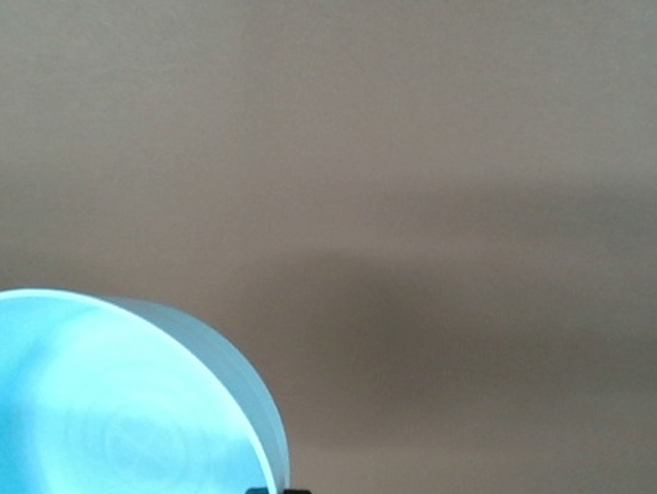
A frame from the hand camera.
The spot at (450, 418) — depth in cm? Round it. Number only. 39
The spot at (313, 433) — depth in cm? Round it. Number only. 39
The spot at (251, 472) — depth in cm? Round it. Number only. 19
The spot at (161, 493) — depth in cm? Round it. Number only. 20
The spot at (544, 219) — depth in cm? Round it. Number only. 36
The spot at (177, 315) — depth in cm? Round it. Number only. 17
Estimate the distance between the camera and the spot at (635, 170). Use cm. Round it. Number only. 35
Roughly how far is the spot at (450, 418) from the spot at (161, 493) in the actual scene in cm? Round it. Number only. 23
